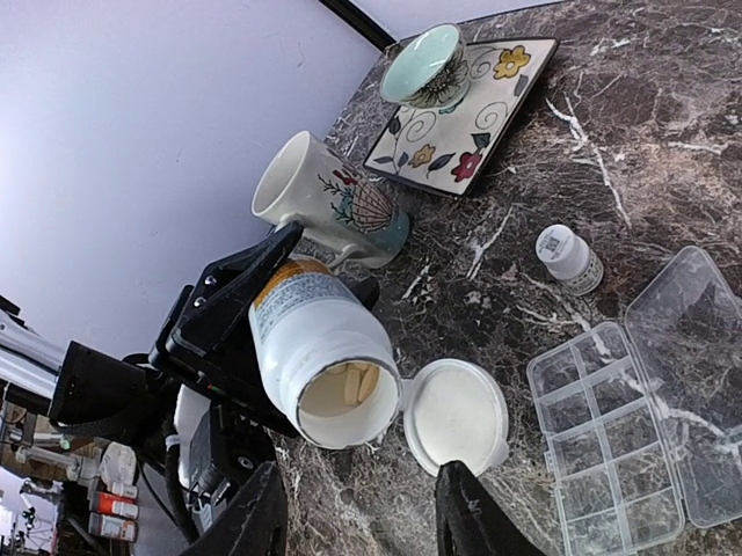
If you walked around to the far side and faced the camera, would the small white-capped bottle at 573,263 be on your right or left relative to the white labelled pill bottle at 310,324?

left

If this photo were turned upside down, would the white labelled pill bottle at 310,324 show up to the left or right of the small white-capped bottle at 573,263?

right

In a depth map from this camera where larger values mean farther, would the white labelled pill bottle at 310,324 have a smaller value than the small white-capped bottle at 573,263?

yes

If depth is the z coordinate along the optical axis, pointing away from the lens, is the depth of the white labelled pill bottle at 310,324 lower than that of the small white-capped bottle at 573,263?

yes

